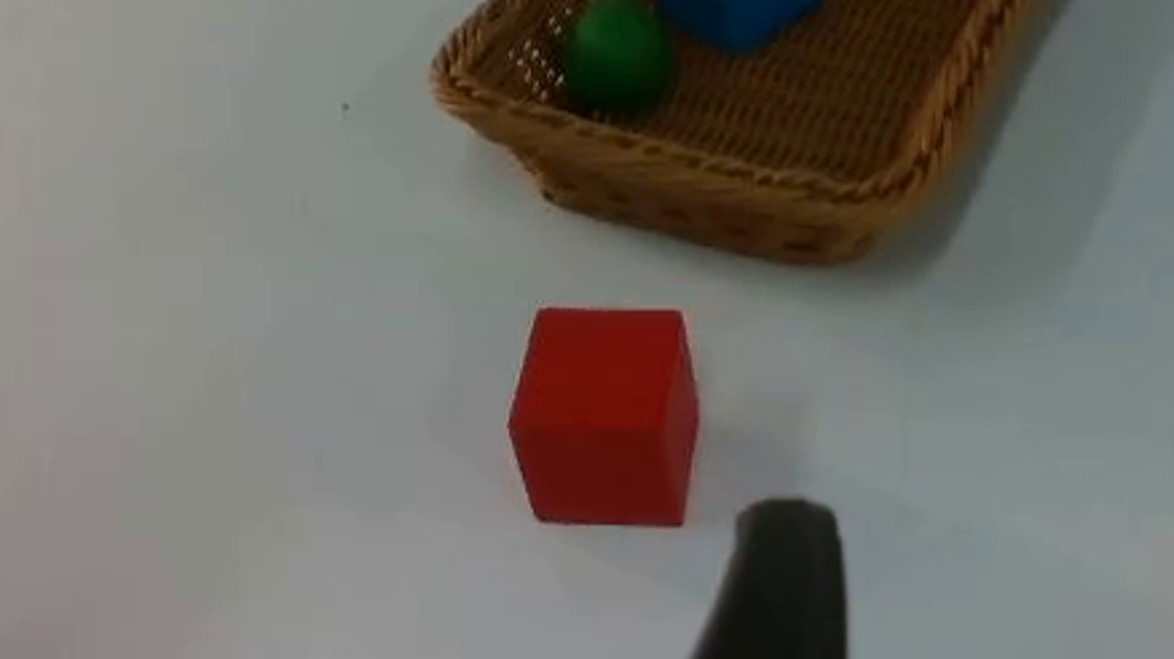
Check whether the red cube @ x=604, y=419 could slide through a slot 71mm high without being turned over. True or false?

True

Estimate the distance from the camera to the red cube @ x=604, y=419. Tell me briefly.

Roughly 474mm.

